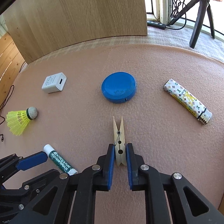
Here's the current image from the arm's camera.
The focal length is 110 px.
1. What's the depth to the peg seen at <119, 141>?
About 12.3 cm.
2. Which is nearer in depth, the point at <76, 157> or the point at <32, 132>?
The point at <76, 157>.
3. Give me the depth of the point at <90, 179>.
About 6.2 cm.
4. Distance between the point at <157, 179> and the peg seen at <119, 141> please
About 7.0 cm.
5. Is it the case that the point at <51, 125> lies farther from the camera than the point at <157, 179>?
Yes.
6. What depth does the camera see the point at <151, 85> at?
About 14.8 cm.
